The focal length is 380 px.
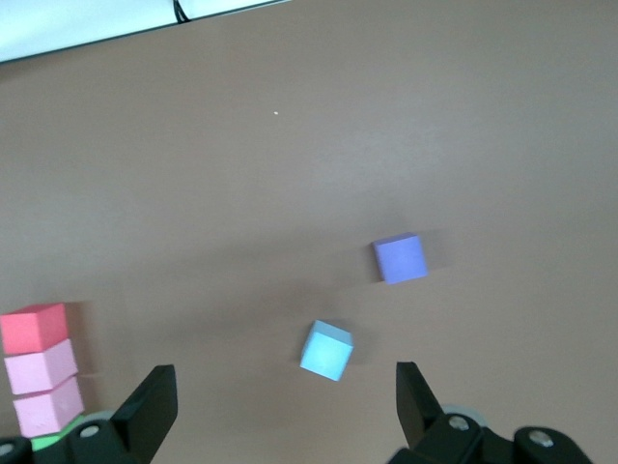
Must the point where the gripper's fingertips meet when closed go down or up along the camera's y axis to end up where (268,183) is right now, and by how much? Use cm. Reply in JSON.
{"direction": "up", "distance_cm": 14.0}

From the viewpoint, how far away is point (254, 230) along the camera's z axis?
0.602 metres

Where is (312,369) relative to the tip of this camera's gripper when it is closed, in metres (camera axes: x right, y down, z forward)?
(0.012, 0.144, 0.394)

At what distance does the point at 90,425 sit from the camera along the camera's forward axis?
0.104 meters

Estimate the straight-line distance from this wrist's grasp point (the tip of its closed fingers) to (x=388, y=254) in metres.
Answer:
0.395

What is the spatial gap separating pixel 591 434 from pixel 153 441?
748 millimetres

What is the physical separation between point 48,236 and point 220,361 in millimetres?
353

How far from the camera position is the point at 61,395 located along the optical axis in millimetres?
598

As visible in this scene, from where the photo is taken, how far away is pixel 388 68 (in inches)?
22.53

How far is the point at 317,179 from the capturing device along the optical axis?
59.1cm

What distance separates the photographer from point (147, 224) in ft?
1.993

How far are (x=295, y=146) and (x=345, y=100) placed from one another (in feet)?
0.342

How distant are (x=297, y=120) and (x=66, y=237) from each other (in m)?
0.428

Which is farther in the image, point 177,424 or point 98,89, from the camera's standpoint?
point 177,424

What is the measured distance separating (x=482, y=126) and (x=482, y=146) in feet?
0.102

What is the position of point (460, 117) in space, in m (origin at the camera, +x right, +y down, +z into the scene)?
(0.230, -0.179, 0.574)

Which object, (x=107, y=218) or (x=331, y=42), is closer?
(x=331, y=42)

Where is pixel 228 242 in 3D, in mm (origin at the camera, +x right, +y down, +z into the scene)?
(-134, 14, 605)

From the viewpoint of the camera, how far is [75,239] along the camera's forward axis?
2.015 ft

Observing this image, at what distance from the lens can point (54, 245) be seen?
617 mm

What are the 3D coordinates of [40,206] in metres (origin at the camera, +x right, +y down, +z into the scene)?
(-0.449, -0.045, 0.612)

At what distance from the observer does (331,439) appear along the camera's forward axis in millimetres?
627

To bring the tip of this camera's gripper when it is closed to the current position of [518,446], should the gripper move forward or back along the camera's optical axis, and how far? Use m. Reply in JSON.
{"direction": "back", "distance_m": 0.067}

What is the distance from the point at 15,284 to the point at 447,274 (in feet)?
2.353
